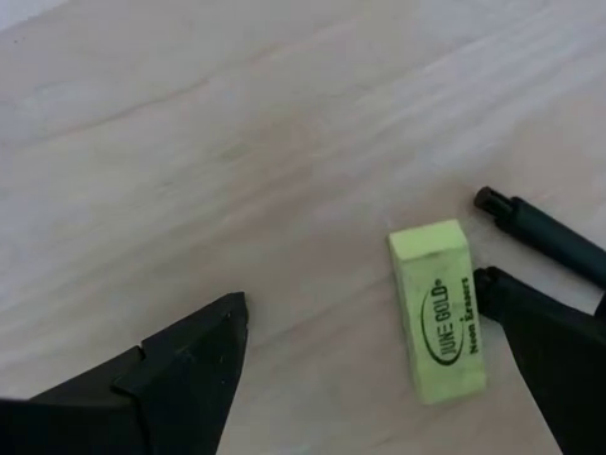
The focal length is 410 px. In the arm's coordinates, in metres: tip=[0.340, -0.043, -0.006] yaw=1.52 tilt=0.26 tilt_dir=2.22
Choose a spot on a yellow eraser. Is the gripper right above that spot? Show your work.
Yellow eraser: at (429, 247)
Going straight down, the gripper lands at: (368, 298)
Offset right in the image ≈ 0.015 m
Offset up in the image ≈ 0.015 m
Image right, in the arm's axes = (cos(yaw), sin(yaw)) = (cos(1.52), sin(1.52)) = (0.051, 0.999)
Image up, in the arm's axes = (-sin(yaw), cos(yaw)) = (-0.999, 0.051)
Move = offset right × image right + offset up × image up = 0.015 × (0.051, 0.999) + 0.015 × (-0.999, 0.051) = (-0.014, 0.016) m
Goal = tip + move = (0.340, -0.043) + (-0.014, 0.016) = (0.326, -0.027) m
Distance to move = √((-0.014)² + 0.016²) = 0.021 m
Lined up (within 0.02 m)? 0.021 ≥ 0.02, so no
